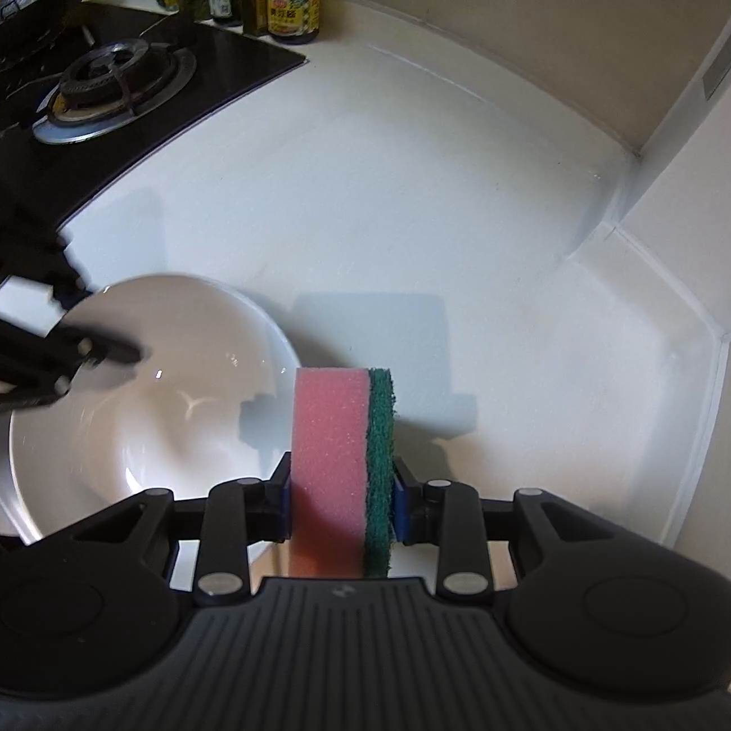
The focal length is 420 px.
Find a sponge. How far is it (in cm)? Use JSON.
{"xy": [341, 468], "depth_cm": 11.6}
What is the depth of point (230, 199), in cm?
30.8
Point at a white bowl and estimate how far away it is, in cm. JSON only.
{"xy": [201, 415], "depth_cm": 23.2}
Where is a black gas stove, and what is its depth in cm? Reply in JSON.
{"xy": [63, 117], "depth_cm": 31.6}
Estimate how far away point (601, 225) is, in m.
0.277
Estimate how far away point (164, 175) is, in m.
0.314
